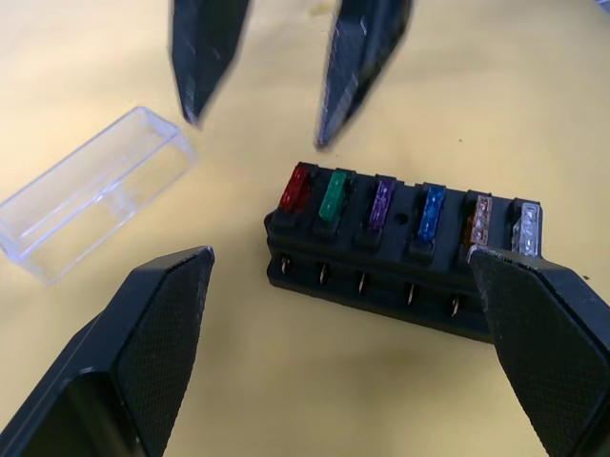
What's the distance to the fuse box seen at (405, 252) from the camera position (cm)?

I'd say 12.6 cm.

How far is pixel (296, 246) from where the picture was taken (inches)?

Somewhere near 5.4 in.

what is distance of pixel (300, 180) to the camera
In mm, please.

Looks like 143 mm.

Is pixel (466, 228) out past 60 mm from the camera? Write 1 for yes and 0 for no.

1

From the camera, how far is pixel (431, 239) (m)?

About 0.124 m.

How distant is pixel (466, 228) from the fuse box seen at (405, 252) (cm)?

About 2.3 cm, straight-line.

